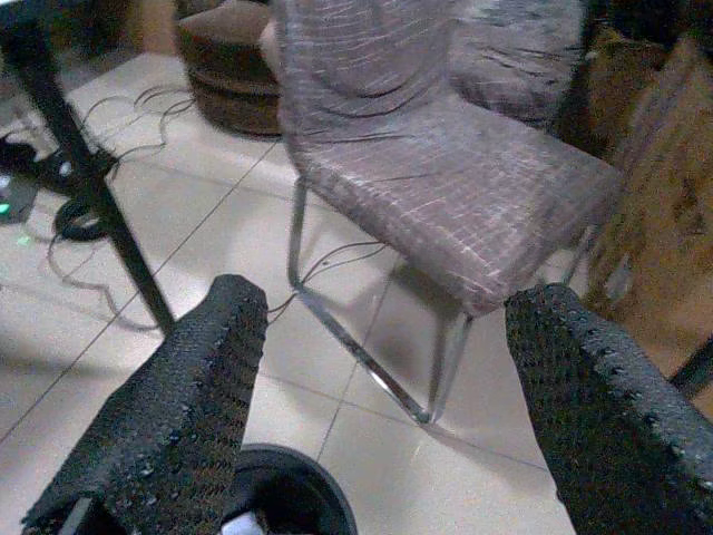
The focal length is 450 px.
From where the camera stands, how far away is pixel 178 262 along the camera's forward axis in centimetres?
108.5

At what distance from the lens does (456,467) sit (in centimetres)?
77.4

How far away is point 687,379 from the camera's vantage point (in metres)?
0.477

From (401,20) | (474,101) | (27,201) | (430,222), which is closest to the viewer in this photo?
(430,222)

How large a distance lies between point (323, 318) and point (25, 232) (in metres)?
0.821

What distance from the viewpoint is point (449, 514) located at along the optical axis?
2.375 ft

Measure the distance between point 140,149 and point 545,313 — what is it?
1.547m

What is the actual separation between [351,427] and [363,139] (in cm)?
51.0

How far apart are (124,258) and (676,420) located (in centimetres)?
64.3

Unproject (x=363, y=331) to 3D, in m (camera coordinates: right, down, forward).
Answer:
(0.018, 0.148, 0.962)

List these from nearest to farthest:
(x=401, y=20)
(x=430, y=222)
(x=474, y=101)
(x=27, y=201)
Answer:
(x=430, y=222) → (x=401, y=20) → (x=474, y=101) → (x=27, y=201)

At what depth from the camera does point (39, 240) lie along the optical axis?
1134 millimetres

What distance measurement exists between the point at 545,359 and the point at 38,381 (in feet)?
3.405

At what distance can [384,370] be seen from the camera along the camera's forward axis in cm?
89.9

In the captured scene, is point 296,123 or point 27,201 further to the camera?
point 27,201

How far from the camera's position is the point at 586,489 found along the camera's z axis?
0.072 m

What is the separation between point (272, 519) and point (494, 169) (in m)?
0.609

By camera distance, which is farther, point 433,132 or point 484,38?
point 484,38

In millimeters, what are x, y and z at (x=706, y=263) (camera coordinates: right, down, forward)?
(434, 2, 554)

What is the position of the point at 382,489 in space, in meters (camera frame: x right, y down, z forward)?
(0.046, 0.379, 0.749)

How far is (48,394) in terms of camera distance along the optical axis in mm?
853

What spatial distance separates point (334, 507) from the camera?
20.78 inches
